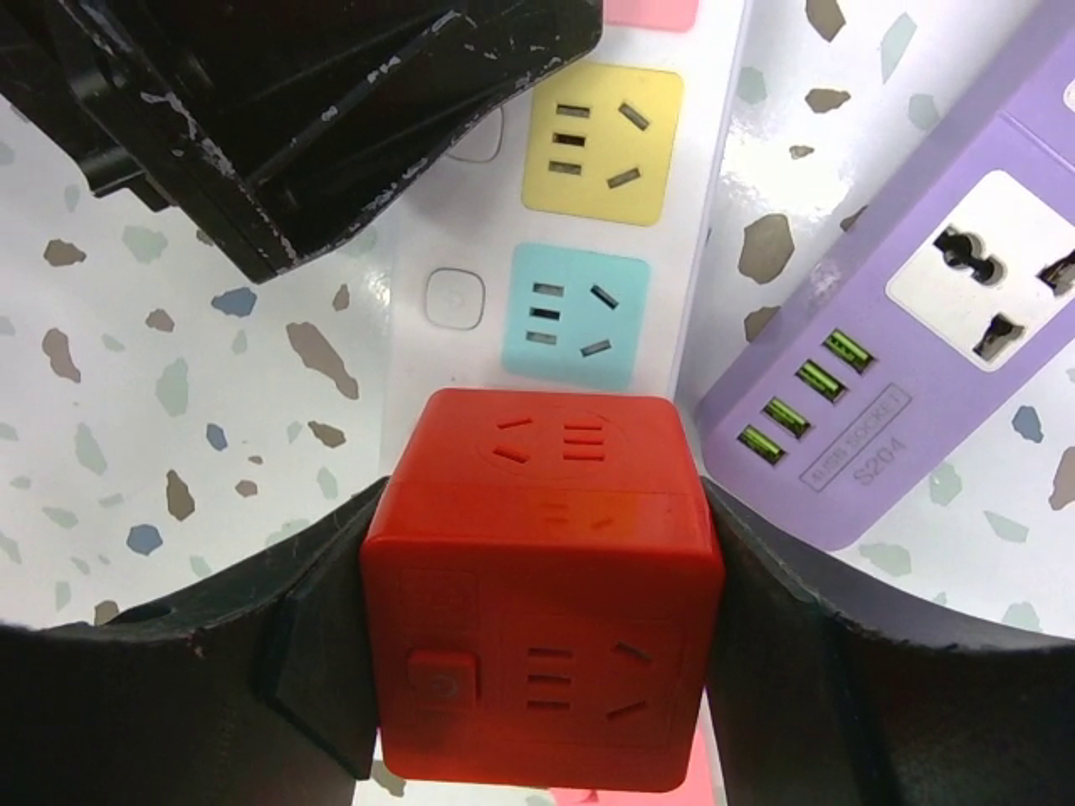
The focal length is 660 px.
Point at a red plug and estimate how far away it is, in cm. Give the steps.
Location: (543, 570)
Edge pixels: (365, 581), (717, 597)
Apparent span = √((717 − 365)² + (597 − 581)²) = 352 px
Physical span ≈ 5.7 cm
Distance = focal length × physical span ÷ apparent span = 660 × 5.7 ÷ 352 = 10.7 cm
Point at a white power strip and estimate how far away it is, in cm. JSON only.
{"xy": [555, 234], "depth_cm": 16.1}
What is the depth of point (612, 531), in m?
0.107
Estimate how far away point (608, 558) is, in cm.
10.4
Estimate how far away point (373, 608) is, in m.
0.108
